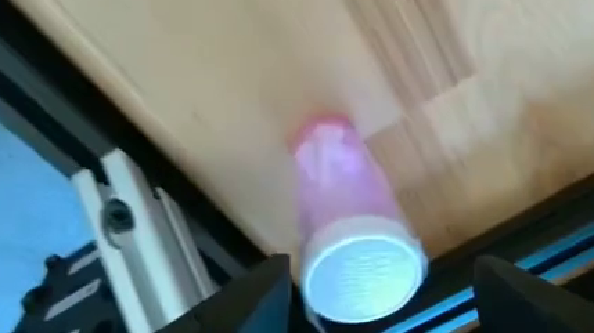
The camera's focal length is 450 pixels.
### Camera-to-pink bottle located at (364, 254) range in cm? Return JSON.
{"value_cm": 9.2}

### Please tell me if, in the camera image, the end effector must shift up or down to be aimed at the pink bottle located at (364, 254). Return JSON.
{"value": "up"}

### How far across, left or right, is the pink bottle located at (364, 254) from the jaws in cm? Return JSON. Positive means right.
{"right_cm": -0.7}

